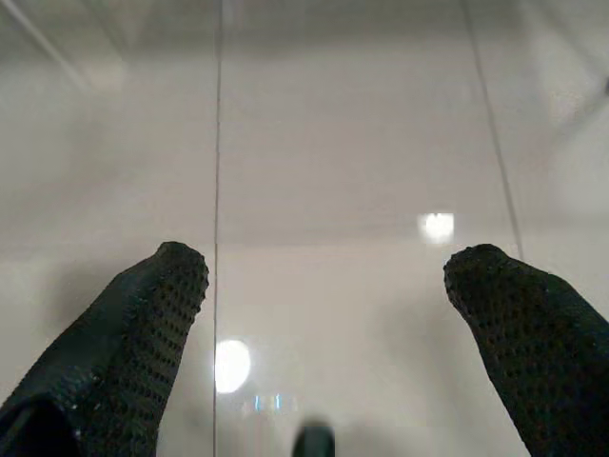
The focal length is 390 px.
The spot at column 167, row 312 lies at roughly 3.1in from the camera.
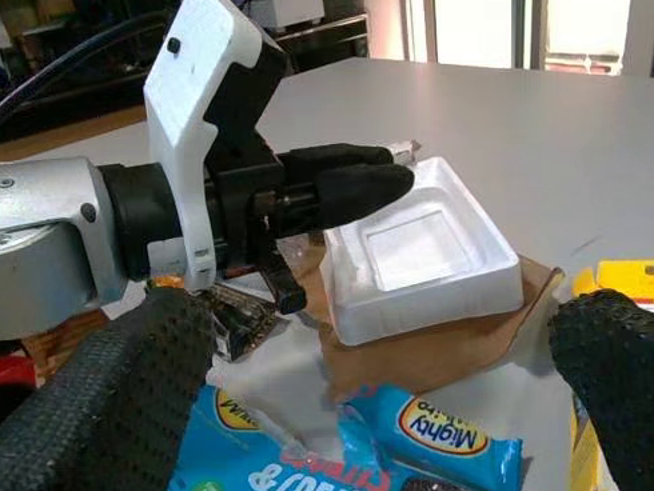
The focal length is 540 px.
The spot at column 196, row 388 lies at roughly 3.6in from the camera.
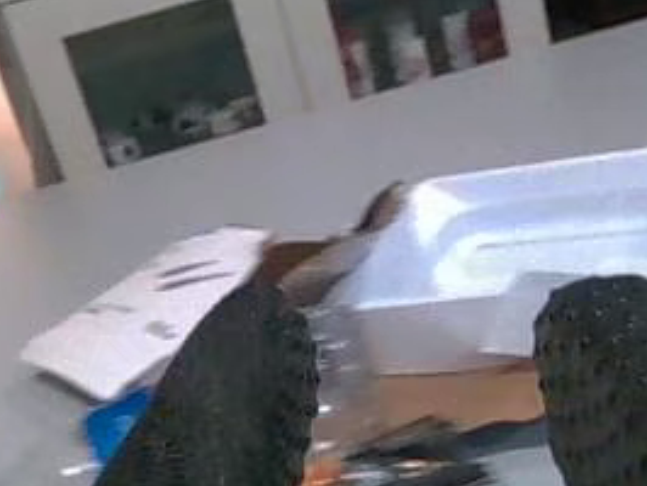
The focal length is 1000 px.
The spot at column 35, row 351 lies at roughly 18.2in from the camera.
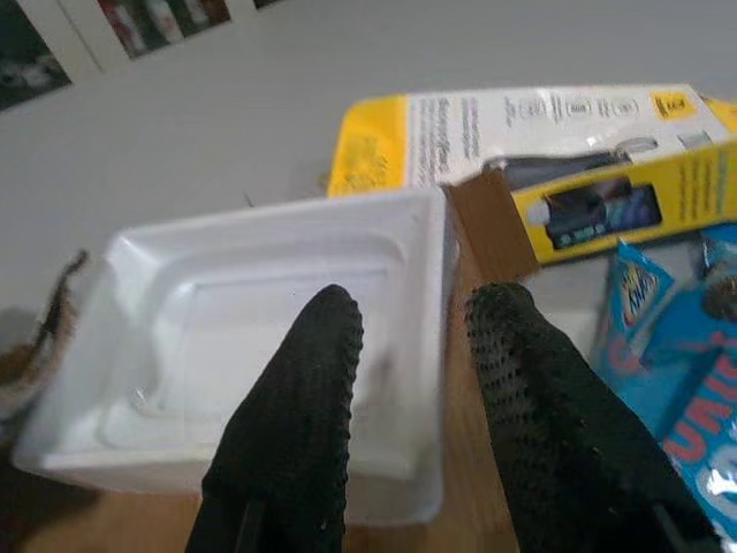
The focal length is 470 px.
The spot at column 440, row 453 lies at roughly 4.2in from the camera.
